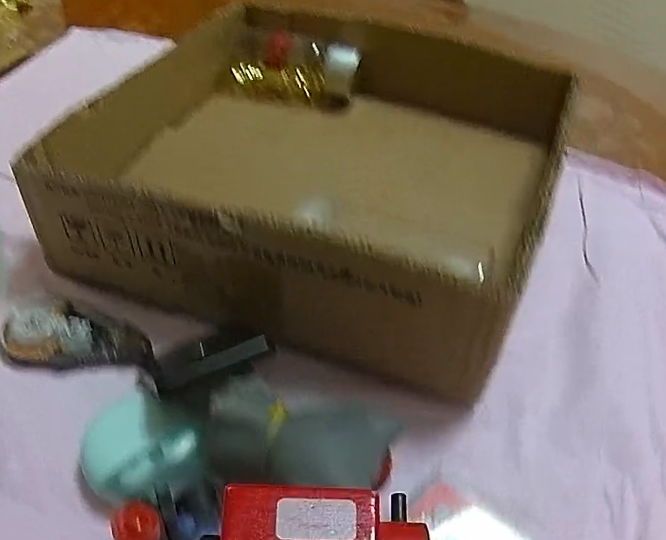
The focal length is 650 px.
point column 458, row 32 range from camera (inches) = 23.8
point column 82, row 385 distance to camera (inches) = 11.5
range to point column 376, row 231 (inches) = 14.0
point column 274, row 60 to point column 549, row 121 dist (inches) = 7.6
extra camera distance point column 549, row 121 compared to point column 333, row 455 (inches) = 7.9
